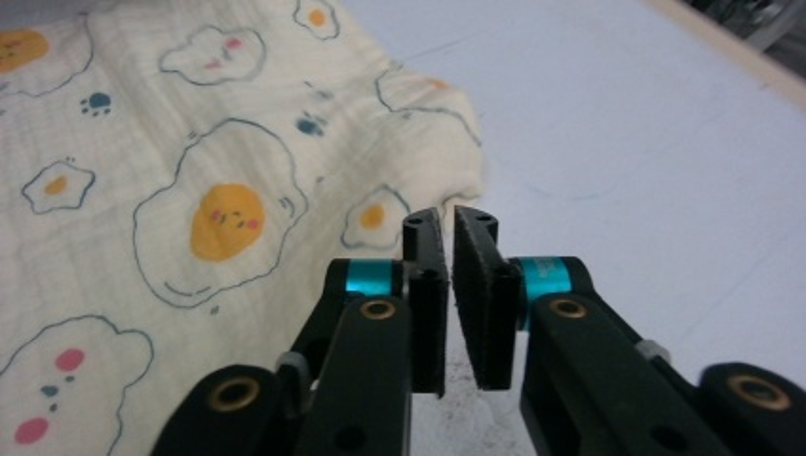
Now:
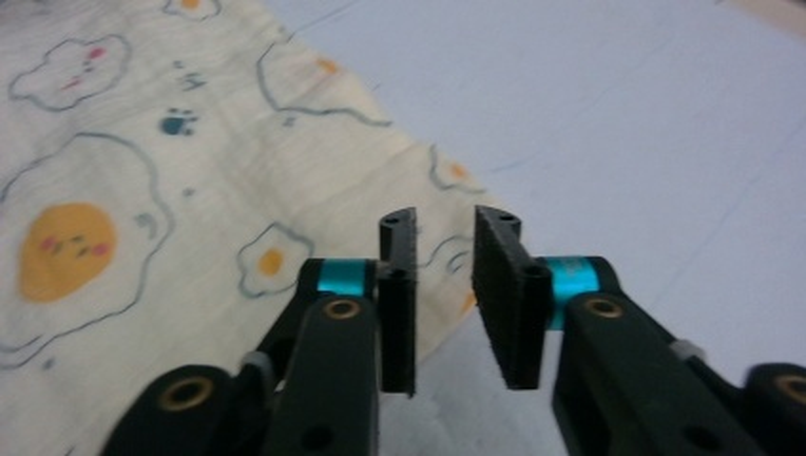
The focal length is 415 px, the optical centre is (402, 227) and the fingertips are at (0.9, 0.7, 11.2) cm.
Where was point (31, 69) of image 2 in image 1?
[177, 47]
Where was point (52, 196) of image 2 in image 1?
[217, 176]
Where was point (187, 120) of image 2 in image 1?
[318, 124]
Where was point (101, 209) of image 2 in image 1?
[254, 191]
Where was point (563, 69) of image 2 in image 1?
[631, 124]
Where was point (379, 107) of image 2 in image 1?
[479, 128]
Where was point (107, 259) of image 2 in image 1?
[258, 232]
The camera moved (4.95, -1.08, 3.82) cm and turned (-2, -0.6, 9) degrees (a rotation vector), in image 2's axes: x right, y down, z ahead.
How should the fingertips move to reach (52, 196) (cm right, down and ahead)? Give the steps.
Same point in image 1: (217, 176)
Lens distortion: small
With the camera's turn undone = (217, 176) rotated by (2, 0.6, -9) degrees = (215, 191)
Disparity in x = 215 - 52 = 163 px
Pixels from centre = 215 - 402 = -187 px
Depth = (focal length · move right - pixels from centre · move ahead) / disparity = (415 · 4.95 - (-187) · 3.82) / 163 = (2054.25 - (-714.34)) / 163 = 2768.59 / 163 = 17.0 cm
Right of the camera ≈ -14.5 cm
Down from the camera ≈ -1.3 cm
Offset = (right, down, depth) - fingertips = (-14.5, -1.3, 17.0) - (0.9, 0.7, 11.2) = (-15.4, -2.0, 5.8) cm
Between the fingers? no
